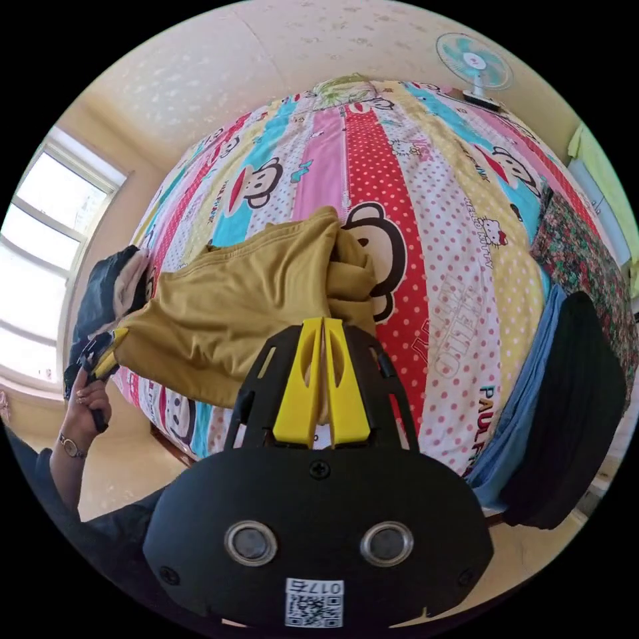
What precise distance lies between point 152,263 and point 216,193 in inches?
12.69

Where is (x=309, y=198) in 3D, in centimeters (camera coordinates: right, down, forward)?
(-1.4, -24.3, 31.1)

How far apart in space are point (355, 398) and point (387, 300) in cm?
18.3

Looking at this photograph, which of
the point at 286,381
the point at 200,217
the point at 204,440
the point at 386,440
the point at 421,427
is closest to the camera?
the point at 386,440

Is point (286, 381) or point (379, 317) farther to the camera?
point (379, 317)

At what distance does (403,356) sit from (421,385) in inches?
1.65

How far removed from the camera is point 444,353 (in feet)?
0.635

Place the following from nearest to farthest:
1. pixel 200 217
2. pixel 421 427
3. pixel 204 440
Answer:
pixel 421 427, pixel 204 440, pixel 200 217

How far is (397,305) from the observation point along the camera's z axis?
0.221m

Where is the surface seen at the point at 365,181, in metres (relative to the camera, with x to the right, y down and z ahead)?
(0.089, -0.259, 0.273)

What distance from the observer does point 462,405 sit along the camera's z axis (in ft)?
0.562

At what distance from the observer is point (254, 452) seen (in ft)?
0.158

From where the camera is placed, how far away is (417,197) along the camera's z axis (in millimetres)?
239

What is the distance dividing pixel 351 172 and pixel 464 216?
0.223 meters

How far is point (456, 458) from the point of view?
0.516 feet

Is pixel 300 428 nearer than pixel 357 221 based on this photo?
Yes

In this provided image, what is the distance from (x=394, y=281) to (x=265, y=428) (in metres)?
0.226

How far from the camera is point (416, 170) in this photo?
250 mm

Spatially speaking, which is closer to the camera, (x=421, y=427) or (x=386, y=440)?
(x=386, y=440)

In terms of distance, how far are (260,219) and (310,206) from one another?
11.1 cm

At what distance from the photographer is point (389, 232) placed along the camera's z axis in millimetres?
241

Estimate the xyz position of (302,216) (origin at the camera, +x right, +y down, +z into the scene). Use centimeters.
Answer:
(-2.5, -19.5, 30.5)

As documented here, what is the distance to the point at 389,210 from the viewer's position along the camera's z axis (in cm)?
24.8
